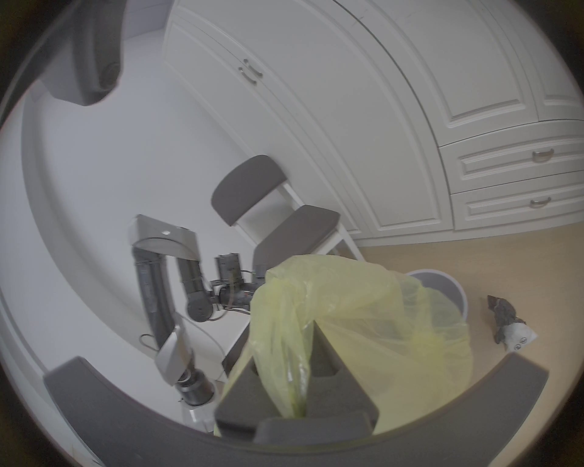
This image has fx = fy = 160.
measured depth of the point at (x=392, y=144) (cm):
41.8
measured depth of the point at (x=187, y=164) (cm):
75.3
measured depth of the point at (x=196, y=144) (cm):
75.7
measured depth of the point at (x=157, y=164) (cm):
66.7
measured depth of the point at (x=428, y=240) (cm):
60.3
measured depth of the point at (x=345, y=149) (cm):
52.8
